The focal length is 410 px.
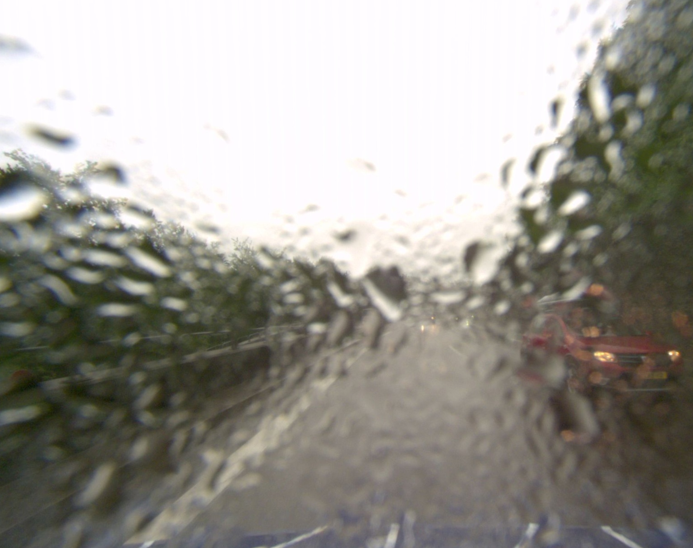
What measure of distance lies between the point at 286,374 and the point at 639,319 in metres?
11.6

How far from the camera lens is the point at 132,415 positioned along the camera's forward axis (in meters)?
5.33

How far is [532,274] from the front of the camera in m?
28.2

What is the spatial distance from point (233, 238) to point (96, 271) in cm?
3231

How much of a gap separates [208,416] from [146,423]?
1080 millimetres

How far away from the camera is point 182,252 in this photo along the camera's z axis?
142 ft

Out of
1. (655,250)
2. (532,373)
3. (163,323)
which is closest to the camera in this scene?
(532,373)

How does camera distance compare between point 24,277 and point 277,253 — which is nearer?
point 24,277

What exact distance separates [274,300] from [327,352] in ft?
94.2

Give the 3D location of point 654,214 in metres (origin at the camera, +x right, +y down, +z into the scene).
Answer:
(11.08, -2.15, 13.78)

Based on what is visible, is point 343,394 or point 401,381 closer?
point 343,394

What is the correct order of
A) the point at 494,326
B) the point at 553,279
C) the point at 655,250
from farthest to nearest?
the point at 494,326, the point at 553,279, the point at 655,250

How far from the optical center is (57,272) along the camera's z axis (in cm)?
2748

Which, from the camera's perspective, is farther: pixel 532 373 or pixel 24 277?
pixel 24 277

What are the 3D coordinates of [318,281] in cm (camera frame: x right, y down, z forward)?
(-461, 168, 7606)

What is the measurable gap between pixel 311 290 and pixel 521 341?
51.9 metres

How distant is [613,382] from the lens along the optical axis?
24.4 ft

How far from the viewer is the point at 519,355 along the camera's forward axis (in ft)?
30.6

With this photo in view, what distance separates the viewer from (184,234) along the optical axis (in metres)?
49.5

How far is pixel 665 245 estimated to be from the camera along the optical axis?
12435 millimetres

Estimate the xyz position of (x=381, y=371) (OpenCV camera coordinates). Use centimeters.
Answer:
(110, 288, 1178)

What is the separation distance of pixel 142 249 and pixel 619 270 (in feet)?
146

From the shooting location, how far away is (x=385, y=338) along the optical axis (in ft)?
92.2
